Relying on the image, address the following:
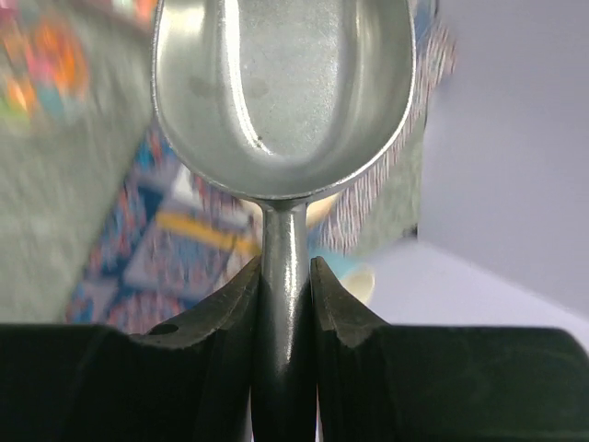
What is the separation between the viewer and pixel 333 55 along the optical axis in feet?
0.432

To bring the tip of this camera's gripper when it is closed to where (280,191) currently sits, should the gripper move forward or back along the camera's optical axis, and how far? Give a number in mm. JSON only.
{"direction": "back", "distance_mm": 32}

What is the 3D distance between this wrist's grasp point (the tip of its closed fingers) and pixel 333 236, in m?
0.456

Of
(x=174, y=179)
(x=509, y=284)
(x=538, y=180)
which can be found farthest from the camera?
(x=509, y=284)

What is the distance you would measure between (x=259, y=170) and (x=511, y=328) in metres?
0.101

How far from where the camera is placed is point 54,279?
1.222 feet

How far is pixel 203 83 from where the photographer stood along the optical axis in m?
0.127

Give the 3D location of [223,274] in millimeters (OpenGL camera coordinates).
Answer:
(-107, -76, -495)

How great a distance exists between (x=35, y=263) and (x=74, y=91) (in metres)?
0.174

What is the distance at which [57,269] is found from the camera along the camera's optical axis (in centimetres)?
37.1

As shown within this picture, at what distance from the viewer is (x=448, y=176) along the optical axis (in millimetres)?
669

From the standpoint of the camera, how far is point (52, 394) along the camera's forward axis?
0.101 ft

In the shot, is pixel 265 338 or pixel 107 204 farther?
pixel 107 204

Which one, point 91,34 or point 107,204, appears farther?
point 107,204

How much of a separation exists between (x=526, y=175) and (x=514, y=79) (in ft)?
0.475

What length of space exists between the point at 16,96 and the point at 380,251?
58.7 centimetres

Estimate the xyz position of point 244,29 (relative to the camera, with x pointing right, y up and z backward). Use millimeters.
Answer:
(-21, 69, -132)

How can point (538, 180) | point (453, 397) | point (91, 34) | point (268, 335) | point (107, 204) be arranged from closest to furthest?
point (453, 397) → point (268, 335) → point (91, 34) → point (107, 204) → point (538, 180)

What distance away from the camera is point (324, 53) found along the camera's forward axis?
13.2cm

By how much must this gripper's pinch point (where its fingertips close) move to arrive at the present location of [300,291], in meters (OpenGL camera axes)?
(0.005, -0.004, 0.035)

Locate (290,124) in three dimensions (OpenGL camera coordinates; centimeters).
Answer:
(-0.4, 3.4, -13.1)

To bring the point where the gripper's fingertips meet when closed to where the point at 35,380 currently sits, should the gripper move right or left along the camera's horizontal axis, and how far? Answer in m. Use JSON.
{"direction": "left", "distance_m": 0.018}

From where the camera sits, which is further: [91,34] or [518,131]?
[518,131]

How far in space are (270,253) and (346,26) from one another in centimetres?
8.6

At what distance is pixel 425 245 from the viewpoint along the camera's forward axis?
2.490 feet

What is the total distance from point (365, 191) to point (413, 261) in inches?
8.00

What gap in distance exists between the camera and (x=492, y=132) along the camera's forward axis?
579 mm
